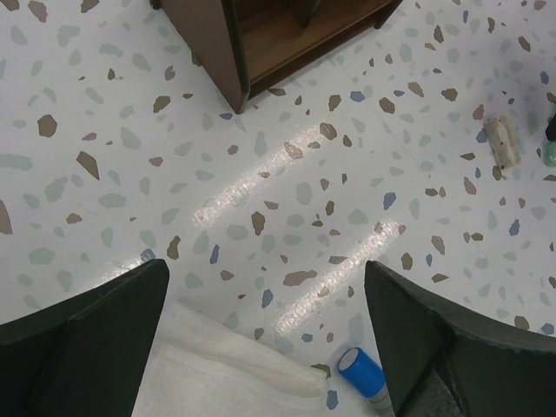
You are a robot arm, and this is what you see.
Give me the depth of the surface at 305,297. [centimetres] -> Estimated at 29.7 cm.
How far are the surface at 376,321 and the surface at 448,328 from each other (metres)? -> I'd say 0.055 m.
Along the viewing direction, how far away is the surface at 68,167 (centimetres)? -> 27.1 cm.
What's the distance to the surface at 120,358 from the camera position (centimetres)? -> Its depth is about 10.3 cm.
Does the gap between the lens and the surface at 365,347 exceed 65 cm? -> No
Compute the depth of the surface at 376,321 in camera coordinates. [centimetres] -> Roughly 13.0 cm from the viewpoint.
